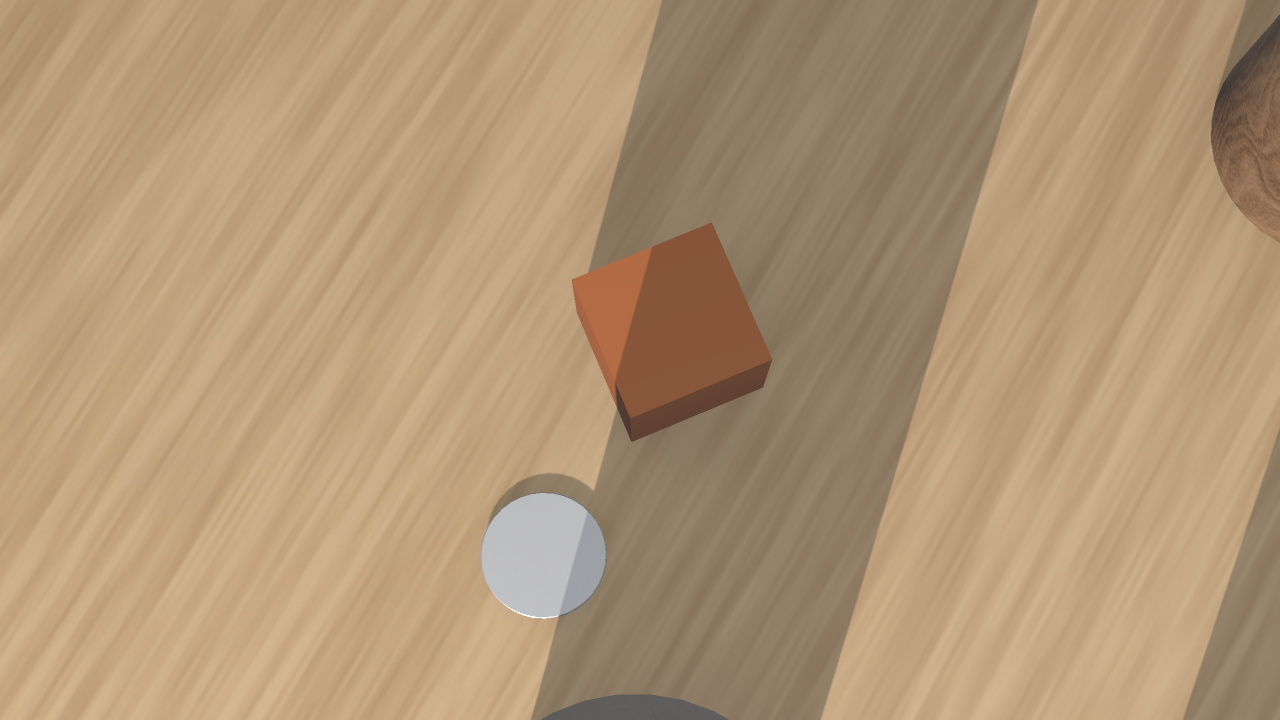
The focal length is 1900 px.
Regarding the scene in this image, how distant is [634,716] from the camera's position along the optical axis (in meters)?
0.265

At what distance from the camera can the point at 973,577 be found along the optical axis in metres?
0.387

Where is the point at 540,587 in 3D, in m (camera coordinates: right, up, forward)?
(-0.020, -0.046, 0.385)

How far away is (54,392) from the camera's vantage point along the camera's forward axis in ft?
1.295

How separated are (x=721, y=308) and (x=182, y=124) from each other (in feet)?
0.414

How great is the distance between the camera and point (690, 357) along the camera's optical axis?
366 mm

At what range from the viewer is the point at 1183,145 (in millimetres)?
405

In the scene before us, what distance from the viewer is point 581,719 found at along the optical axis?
0.266m

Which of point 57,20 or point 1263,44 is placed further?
point 57,20

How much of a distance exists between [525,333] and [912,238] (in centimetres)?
8.4

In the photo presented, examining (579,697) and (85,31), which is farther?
(85,31)

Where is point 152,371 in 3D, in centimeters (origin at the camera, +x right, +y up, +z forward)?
(-10.1, -0.2, 39.6)

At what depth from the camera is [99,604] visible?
1.267 feet

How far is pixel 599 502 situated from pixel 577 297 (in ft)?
0.147

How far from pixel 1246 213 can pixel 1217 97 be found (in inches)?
1.03

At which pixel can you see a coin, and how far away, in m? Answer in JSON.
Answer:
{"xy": [543, 555], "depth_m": 0.386}

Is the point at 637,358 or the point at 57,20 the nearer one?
the point at 637,358

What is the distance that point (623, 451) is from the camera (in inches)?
15.43
